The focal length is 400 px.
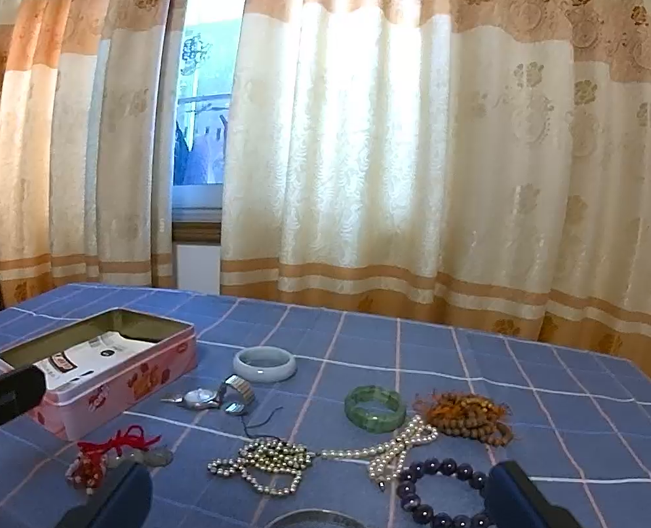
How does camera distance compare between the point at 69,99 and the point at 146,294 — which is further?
the point at 69,99

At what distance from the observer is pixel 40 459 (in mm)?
235

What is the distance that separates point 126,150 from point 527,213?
3.364 ft

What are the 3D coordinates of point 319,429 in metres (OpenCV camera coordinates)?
(-0.005, 0.146, 0.335)

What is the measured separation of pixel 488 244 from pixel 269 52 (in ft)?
2.40

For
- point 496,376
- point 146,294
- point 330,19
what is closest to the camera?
point 496,376

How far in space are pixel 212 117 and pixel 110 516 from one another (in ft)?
4.28

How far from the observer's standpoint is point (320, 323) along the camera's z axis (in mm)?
607

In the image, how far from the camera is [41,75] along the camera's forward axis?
3.289ft

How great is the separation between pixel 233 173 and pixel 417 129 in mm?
462

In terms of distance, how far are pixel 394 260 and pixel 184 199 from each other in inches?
26.12

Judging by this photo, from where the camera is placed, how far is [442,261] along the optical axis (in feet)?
3.21

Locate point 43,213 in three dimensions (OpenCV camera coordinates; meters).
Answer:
(-0.919, -0.219, 1.093)

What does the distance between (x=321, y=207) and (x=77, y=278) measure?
0.81 m

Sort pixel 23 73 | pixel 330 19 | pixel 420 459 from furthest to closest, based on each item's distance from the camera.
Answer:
pixel 23 73, pixel 330 19, pixel 420 459

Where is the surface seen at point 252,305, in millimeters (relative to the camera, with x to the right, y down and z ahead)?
(-122, 68, 664)

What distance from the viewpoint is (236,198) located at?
98.9 centimetres

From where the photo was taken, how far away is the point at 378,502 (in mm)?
245

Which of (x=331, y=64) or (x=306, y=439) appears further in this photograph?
(x=331, y=64)

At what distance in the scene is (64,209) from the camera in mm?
1061

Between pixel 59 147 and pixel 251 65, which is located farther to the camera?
pixel 59 147

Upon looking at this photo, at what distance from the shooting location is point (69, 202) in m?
1.06

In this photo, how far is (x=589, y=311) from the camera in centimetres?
97.5
